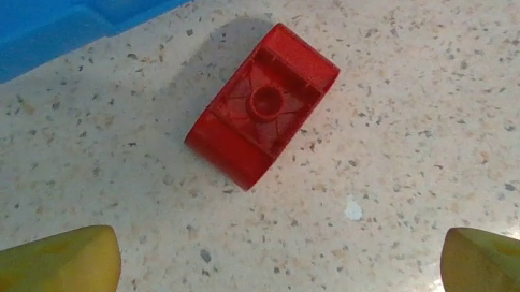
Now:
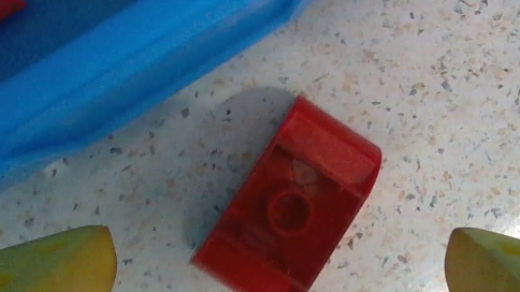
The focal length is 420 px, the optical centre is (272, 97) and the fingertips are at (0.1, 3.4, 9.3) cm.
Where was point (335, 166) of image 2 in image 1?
[303, 69]
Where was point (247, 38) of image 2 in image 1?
out of view
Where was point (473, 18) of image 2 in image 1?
out of view
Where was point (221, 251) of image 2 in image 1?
[209, 125]
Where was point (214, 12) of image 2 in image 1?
out of view
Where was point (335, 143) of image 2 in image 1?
[304, 54]
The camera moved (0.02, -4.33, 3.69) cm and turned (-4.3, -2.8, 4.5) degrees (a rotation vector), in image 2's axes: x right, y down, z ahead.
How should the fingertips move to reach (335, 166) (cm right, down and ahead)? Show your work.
In image 1: (303, 69)
Lens distortion: small
With the camera's turn undone = (303, 69) rotated by (4.3, 2.8, -4.5) degrees = (320, 34)
Parallax in y = 34 − 166 = -132 px
Pixels from centre = 34 − 97 = -63 px
Depth = (focal length × move down − pixels from centre × move ahead) ÷ parallax = (420 × (-4.33) − (-63) × 3.69) ÷ (-132) = (-1818.6 − (-232.47)) ÷ (-132) = -1586.13 ÷ (-132) = 12.0 cm
Right of the camera = (x − centre x) × depth ÷ focal length = (335 − 272) × 12.0 ÷ 420 = 1.8 cm
Down from the camera = (y − centre y) × depth ÷ focal length = (166 − 97) × 12.0 ÷ 420 = 2.0 cm
Offset = (right, down, depth) − fingertips = (1.8, 2.0, 12.0) − (0.1, 3.4, 9.3) = (1.7, -1.4, 2.7) cm
If I closed now, would that point be between the fingertips? no
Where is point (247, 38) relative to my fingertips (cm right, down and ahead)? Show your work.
In image 1: out of view, so can't triangulate
Depth by eye ≈ 11.3 cm
Right of the camera = (x − centre x) × depth ÷ focal length = (247 − 272) × 11.3 ÷ 420 = -0.7 cm
Down from the camera = (y − centre y) × depth ÷ focal length = (38 − 97) × 11.3 ÷ 420 = -1.6 cm
Offset = (right, down, depth) − fingertips = (-0.7, -1.6, 11.3) − (0.1, 3.4, 9.3) = (-0.8, -5.0, 2.0) cm
If I closed now, would that point be between the fingertips? no
